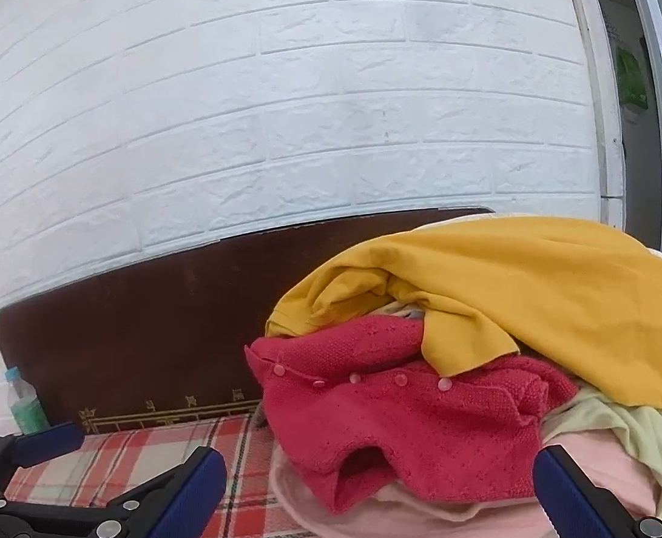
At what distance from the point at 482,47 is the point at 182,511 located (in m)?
0.571

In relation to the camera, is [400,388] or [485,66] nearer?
[400,388]

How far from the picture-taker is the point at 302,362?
320 millimetres

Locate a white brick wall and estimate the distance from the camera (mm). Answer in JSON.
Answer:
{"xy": [257, 98], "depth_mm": 442}

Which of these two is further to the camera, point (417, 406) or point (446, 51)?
point (446, 51)

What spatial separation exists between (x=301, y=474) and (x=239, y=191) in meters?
0.341

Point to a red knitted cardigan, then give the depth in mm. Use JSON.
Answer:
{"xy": [403, 426], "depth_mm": 255}

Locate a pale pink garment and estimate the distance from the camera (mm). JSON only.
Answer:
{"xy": [427, 529], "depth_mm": 227}

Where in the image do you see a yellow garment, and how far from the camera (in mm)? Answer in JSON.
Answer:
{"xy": [560, 304], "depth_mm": 259}

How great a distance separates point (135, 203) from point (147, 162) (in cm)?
5.8

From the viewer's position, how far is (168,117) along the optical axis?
0.442 m

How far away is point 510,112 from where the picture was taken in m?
0.450

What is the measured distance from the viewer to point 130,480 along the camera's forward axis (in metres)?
0.375

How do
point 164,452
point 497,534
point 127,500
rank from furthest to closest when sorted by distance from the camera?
1. point 164,452
2. point 497,534
3. point 127,500

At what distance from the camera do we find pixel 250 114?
44.6 centimetres

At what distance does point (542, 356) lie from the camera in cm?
25.0

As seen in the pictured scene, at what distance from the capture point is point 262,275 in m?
0.457

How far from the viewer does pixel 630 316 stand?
234 mm

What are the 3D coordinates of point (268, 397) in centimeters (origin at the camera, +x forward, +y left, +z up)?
(32.1, 5.8, -11.3)

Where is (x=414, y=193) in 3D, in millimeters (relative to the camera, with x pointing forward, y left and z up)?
(471, -104, 99)

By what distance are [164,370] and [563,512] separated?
0.522 meters
